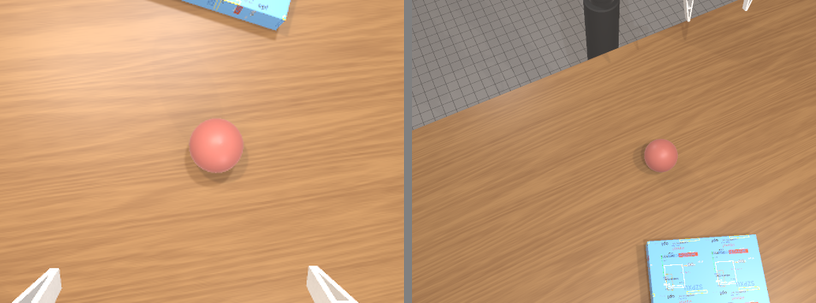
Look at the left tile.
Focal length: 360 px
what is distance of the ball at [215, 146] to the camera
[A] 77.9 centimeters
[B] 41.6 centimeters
B
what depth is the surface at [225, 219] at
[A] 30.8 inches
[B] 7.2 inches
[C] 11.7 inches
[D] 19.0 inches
D
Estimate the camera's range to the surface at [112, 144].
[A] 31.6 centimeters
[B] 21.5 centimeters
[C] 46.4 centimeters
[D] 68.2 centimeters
C
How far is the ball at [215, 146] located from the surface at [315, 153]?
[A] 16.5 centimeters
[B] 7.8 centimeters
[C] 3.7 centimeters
A
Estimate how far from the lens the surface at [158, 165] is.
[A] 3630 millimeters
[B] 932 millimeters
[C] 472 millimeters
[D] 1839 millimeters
C
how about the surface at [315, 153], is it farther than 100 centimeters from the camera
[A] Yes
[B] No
B
